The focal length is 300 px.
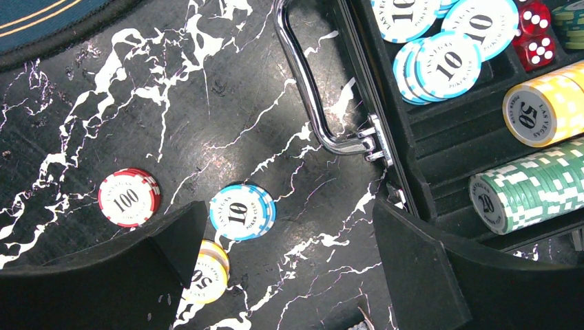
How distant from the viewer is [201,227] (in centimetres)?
14.2

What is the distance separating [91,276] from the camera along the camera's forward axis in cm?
6.5

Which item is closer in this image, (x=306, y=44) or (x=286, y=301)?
(x=306, y=44)

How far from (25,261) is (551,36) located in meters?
0.389

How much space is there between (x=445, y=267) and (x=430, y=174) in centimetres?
13.1

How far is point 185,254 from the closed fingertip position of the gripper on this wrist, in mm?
53

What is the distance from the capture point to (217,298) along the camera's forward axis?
0.220 meters

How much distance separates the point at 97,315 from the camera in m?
0.067

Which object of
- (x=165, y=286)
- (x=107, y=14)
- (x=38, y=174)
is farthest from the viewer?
(x=38, y=174)

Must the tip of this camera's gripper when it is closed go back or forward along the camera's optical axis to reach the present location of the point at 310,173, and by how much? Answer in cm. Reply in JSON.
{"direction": "forward", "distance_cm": 6.5}

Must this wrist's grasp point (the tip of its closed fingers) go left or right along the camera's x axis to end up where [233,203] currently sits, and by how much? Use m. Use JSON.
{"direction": "left", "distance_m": 0.039}

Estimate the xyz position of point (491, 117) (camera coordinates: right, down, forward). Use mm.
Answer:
(132, -33, 197)

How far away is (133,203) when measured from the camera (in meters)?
0.208

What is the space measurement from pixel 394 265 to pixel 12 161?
10.44 inches

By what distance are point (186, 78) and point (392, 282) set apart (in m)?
0.177

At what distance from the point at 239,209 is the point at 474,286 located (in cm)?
16.2

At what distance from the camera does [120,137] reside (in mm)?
210

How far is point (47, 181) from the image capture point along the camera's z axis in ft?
0.710

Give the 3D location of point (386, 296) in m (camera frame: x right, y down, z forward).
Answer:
(0.072, 0.100, 0.230)

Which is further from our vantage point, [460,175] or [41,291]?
[460,175]

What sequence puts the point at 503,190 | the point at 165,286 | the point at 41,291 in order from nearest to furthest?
the point at 41,291, the point at 165,286, the point at 503,190

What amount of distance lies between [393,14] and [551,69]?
9.9 centimetres

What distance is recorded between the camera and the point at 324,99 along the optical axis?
0.672 ft

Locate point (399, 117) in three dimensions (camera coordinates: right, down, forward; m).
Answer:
(0.059, -0.028, 0.164)

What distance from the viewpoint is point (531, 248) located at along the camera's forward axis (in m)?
0.221

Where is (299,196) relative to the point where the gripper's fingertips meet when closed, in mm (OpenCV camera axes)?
(7, 2, 68)

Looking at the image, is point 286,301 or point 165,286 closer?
point 165,286
